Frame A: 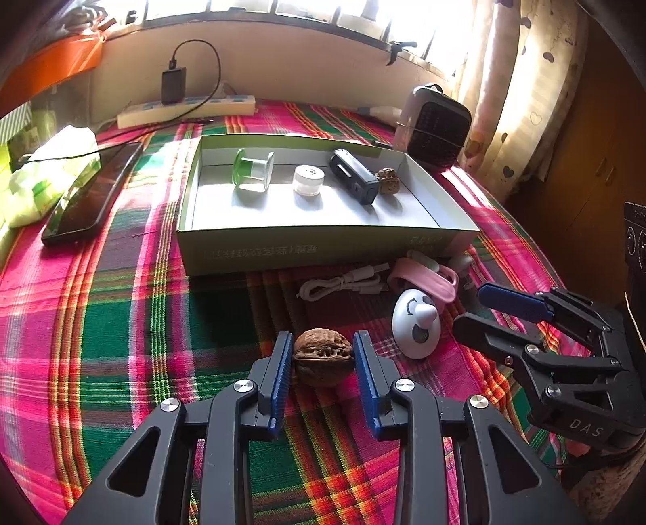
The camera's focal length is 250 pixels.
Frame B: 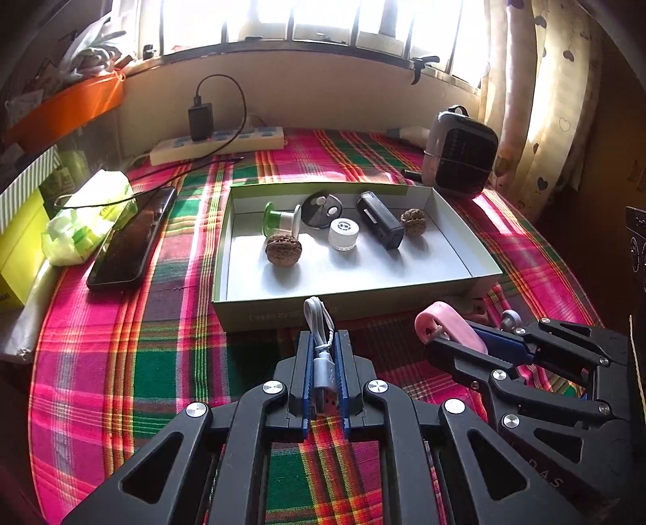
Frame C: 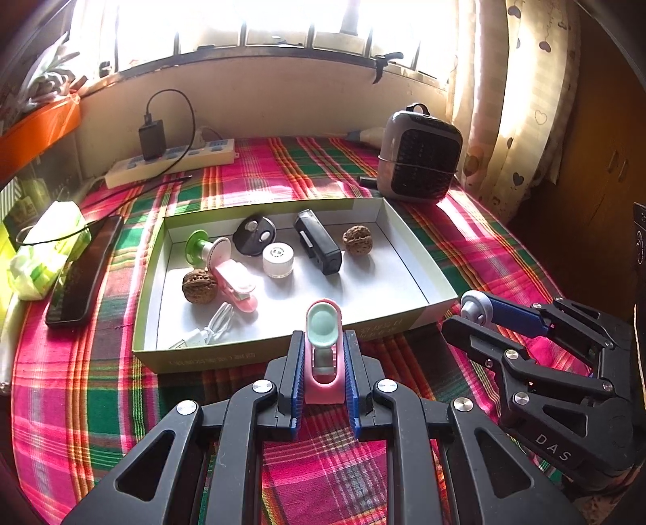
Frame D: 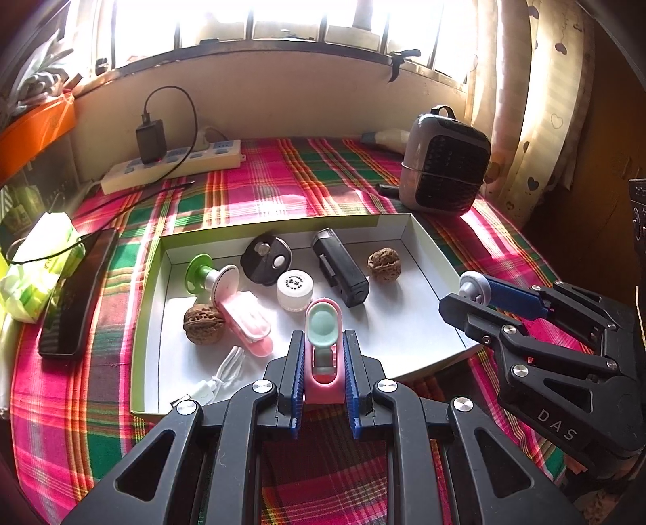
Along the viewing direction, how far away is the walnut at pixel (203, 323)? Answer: 0.144 metres
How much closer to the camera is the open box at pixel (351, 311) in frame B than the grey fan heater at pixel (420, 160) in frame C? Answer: 0.115 metres
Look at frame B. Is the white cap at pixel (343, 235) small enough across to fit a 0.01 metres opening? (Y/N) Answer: N
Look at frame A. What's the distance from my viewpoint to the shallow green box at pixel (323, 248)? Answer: 0.151 metres
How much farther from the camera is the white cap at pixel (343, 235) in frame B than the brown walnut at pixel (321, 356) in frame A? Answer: 0.115 metres
